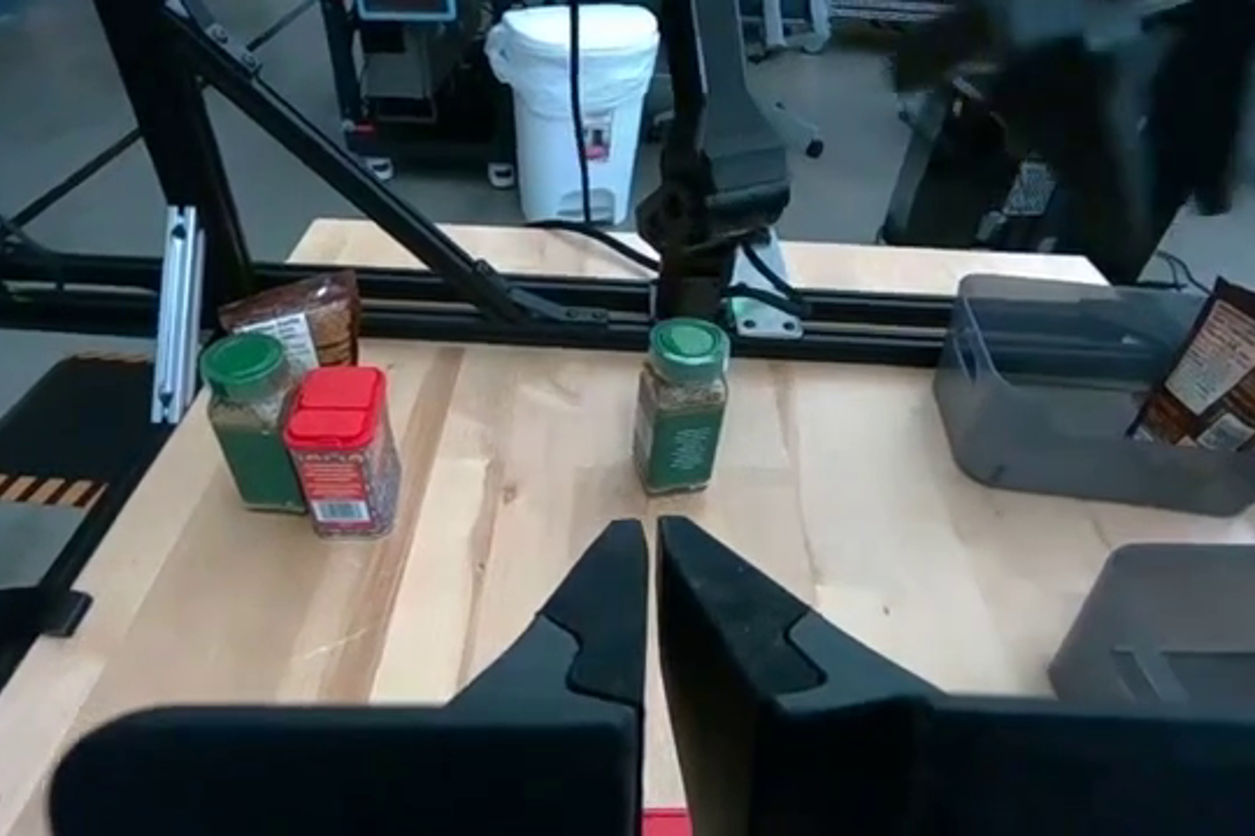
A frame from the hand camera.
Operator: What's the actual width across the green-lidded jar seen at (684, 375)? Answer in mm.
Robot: 48 mm
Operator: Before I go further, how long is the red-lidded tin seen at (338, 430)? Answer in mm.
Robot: 99 mm
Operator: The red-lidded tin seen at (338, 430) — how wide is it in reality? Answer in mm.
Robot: 56 mm
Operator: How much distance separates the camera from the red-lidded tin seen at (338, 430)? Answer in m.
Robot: 0.40 m
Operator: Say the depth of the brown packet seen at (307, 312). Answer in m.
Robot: 0.44 m
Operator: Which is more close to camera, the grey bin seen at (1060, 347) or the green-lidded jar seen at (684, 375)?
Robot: The green-lidded jar
